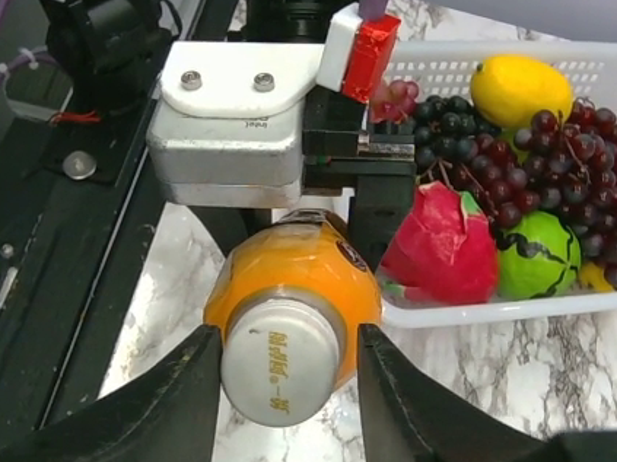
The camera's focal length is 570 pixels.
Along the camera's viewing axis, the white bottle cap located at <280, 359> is 14.9 cm out.
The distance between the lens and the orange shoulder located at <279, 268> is 17.6 cm.
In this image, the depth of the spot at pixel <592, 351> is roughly 52.7 cm.
